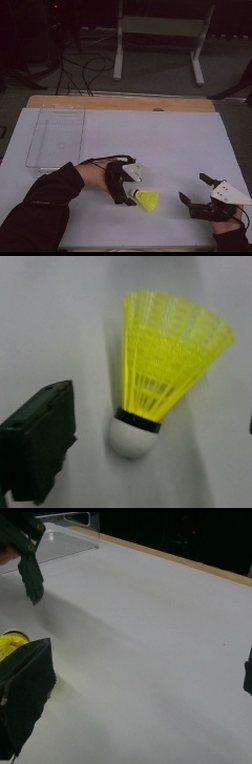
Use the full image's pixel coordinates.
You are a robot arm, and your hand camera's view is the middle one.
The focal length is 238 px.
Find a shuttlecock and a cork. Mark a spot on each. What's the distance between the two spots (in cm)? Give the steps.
Shuttlecock: pixel (167, 365), depth ≈ 11.8 cm
Cork: pixel (132, 437), depth ≈ 12.1 cm
Gap across the image ≈ 4.0 cm
Depth gap = 12.1 - 11.8 = 0.3 cm
Straight-line distance = sqrt(gap across the image^2 + depth gap^2) = sqrt(4.0^2 + 0.3^2) = 4.0 cm
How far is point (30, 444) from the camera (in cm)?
6.6
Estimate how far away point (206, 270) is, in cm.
18.7
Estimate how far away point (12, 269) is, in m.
0.182
